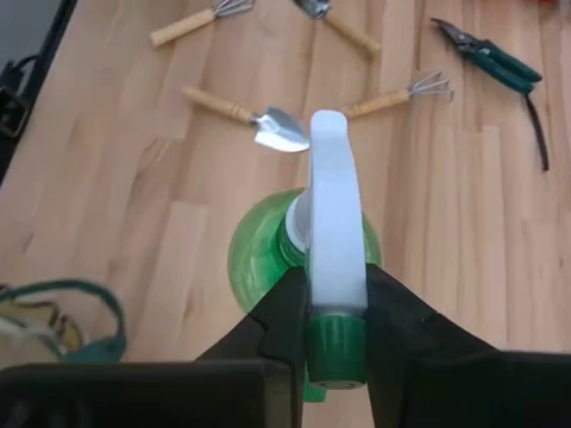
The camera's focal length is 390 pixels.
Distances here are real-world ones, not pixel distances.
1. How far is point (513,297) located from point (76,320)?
47.5 cm
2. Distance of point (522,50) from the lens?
53.5 cm
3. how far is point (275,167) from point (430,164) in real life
19.1 cm
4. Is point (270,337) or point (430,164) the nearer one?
point (270,337)
